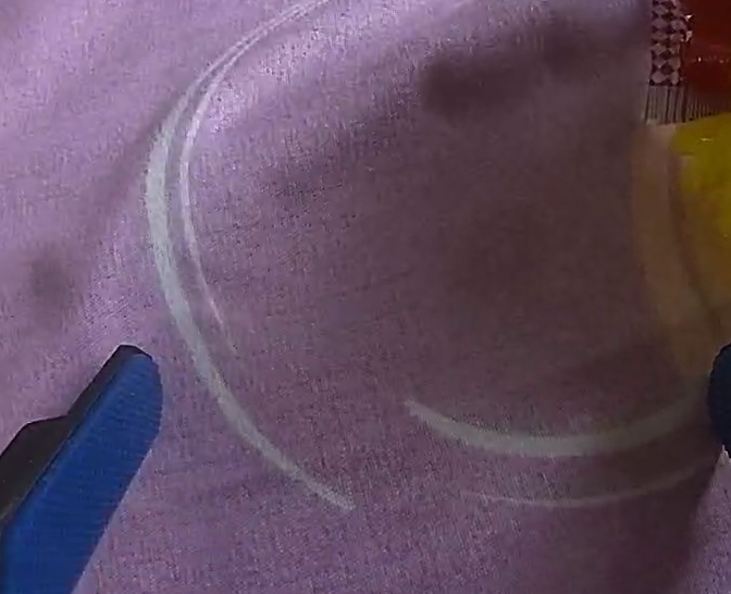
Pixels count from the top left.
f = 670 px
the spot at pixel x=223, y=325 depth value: 12.2 centimeters
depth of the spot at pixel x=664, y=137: 12.9 centimeters
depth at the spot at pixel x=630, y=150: 12.9 centimeters
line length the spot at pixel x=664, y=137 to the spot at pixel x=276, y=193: 8.2 centimeters
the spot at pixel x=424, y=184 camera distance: 13.0 centimeters
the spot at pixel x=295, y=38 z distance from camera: 14.8 centimeters
